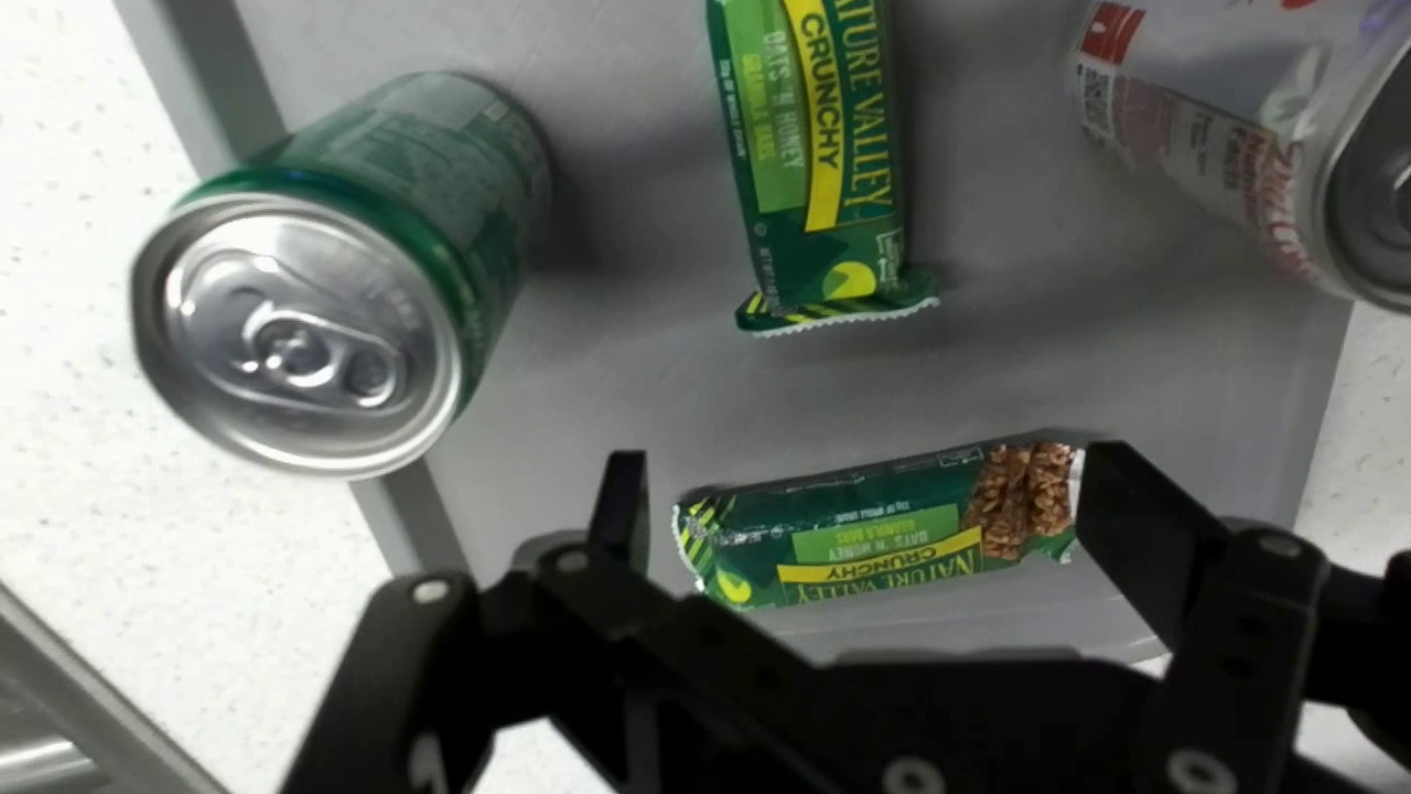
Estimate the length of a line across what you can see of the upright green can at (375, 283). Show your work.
True span ≈ 9.5 cm
Edges: (165, 401), (548, 188)
Span in the image = sqrt((548 - 165)^2 + (401 - 188)^2) = 438 px
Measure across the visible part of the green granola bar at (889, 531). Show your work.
True span ≈ 4.3 cm
Edges: (878, 463), (898, 587)
Span in the image = sqrt((898 - 878)^2 + (587 - 463)^2) = 126 px
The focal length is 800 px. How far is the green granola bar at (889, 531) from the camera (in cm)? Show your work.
Depth = focal length * true span / span in the image = 800 * 4.3 / 126 = 27.3 cm
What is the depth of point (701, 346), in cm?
25.2
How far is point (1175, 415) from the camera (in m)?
0.26
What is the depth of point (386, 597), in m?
0.11
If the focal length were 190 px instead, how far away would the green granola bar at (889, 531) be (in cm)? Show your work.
Depth = focal length * true span / span in the image = 190 * 4.3 / 126 = 6.5 cm
